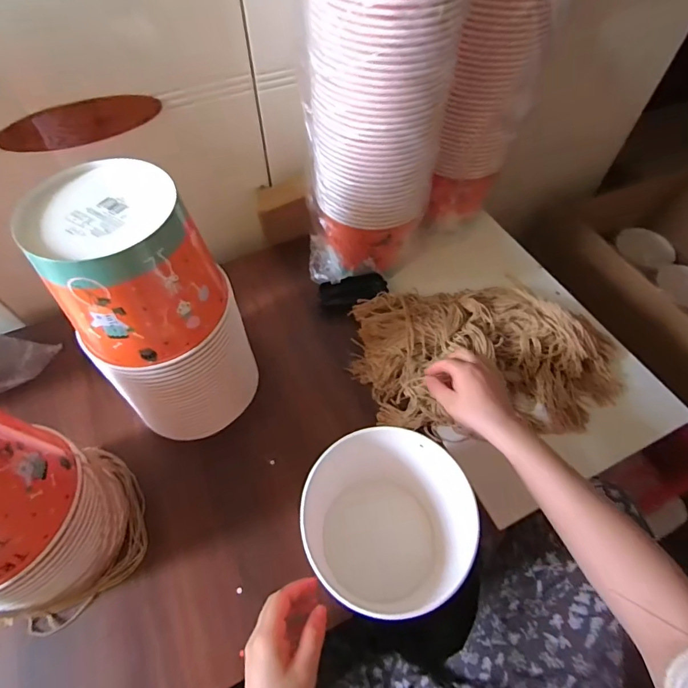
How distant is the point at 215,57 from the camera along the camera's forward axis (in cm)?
87.2

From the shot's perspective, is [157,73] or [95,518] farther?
[157,73]

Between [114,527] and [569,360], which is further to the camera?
[569,360]

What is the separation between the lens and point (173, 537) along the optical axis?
50.6 cm

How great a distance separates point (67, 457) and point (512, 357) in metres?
0.57

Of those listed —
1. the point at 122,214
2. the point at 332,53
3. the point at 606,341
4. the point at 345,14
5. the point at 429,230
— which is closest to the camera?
the point at 122,214

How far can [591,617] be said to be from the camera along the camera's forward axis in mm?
475

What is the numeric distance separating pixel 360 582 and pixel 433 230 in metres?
0.56

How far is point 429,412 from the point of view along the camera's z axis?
0.55 m

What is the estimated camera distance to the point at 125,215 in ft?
1.22

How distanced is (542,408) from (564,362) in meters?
0.08

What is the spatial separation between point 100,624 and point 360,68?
2.103ft

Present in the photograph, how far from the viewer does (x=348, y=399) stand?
604 millimetres

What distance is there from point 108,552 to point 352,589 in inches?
10.93

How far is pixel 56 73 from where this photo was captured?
29.37 inches

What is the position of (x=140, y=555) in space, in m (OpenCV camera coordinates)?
(-0.236, 0.245, 0.492)

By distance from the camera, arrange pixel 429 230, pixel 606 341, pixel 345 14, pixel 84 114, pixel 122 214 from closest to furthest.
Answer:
pixel 122 214
pixel 345 14
pixel 84 114
pixel 606 341
pixel 429 230

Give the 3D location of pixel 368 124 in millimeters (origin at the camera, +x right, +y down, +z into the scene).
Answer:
(28, -254, 492)

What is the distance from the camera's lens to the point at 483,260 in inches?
30.62

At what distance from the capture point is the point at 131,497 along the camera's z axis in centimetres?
52.8

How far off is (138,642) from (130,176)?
46.4 centimetres

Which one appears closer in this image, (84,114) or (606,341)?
(84,114)

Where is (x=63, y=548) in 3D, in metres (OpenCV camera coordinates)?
(-0.274, 0.199, 0.413)
